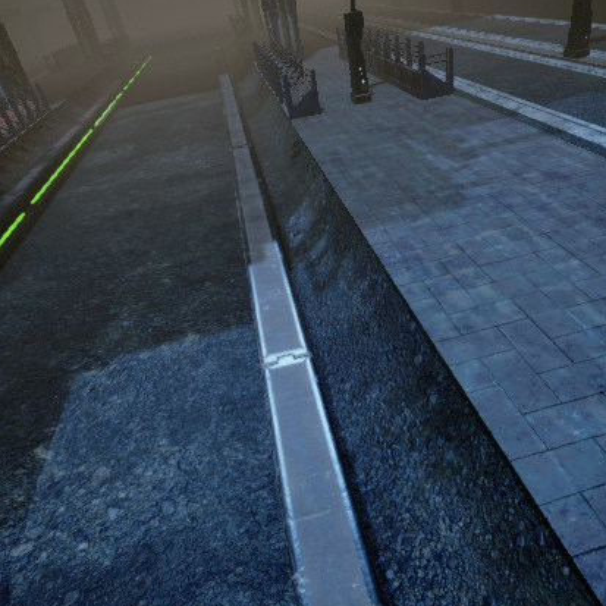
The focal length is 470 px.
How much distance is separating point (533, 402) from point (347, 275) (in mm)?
4094

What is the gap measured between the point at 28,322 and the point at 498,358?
869 centimetres

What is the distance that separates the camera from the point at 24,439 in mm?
6858

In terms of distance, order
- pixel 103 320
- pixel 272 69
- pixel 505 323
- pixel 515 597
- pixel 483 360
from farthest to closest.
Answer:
pixel 272 69 → pixel 103 320 → pixel 505 323 → pixel 483 360 → pixel 515 597

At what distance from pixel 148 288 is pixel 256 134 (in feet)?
32.6

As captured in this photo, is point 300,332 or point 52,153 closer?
point 300,332

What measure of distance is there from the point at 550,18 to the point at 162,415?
27.0 m

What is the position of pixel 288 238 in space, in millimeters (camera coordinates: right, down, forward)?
(-284, -1421, 10299)

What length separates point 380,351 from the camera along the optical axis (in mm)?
6331

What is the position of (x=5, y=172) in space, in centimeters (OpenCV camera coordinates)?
(-1020, -452, 1677)

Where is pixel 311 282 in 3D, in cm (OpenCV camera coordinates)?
(19, -38, 859)

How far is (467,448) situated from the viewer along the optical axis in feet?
14.9

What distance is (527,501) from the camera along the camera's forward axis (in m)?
3.78

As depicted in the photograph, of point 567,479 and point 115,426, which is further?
point 115,426

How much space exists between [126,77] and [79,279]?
26889 mm

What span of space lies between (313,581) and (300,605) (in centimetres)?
19

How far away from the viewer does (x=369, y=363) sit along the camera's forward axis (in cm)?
638

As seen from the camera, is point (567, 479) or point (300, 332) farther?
point (300, 332)

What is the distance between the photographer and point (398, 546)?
454cm

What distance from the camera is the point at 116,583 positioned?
4.92 meters

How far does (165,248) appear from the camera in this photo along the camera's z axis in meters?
11.1

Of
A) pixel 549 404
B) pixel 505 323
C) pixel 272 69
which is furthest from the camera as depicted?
pixel 272 69

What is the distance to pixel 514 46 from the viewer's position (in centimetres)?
1846
